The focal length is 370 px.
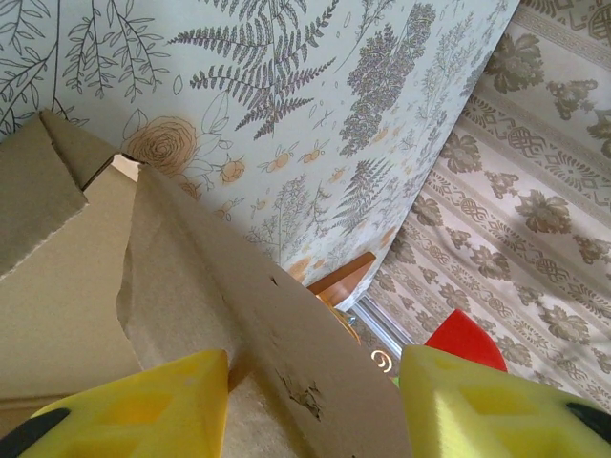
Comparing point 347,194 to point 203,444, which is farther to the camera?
point 347,194

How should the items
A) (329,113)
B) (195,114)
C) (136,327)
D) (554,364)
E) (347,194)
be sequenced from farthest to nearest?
(554,364), (347,194), (329,113), (195,114), (136,327)

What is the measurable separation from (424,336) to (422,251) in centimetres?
27.3

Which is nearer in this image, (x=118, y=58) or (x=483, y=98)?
(x=118, y=58)

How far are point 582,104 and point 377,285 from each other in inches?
24.22

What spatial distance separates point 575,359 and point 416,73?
528mm

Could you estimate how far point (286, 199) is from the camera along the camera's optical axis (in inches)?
12.51

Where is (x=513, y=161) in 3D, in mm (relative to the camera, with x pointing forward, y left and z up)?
(479, -265, 88)

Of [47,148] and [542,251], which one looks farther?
[542,251]

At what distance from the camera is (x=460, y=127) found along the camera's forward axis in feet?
1.667

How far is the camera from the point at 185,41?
157mm

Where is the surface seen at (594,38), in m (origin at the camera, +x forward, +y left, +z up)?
(0.351, -0.271, 0.182)

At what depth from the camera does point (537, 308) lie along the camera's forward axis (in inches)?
22.73

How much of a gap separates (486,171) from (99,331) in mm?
495

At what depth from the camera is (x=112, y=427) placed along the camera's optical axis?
0.061 meters

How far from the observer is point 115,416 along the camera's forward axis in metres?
0.067

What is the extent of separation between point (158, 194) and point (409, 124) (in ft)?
1.044

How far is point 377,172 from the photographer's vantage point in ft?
1.375

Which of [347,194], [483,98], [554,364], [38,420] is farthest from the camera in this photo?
[554,364]

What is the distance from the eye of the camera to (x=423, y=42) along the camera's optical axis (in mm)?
291

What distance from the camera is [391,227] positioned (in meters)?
0.657

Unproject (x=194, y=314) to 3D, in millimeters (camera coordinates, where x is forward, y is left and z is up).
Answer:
(116, 36, -26)

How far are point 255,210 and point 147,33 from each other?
6.42 inches
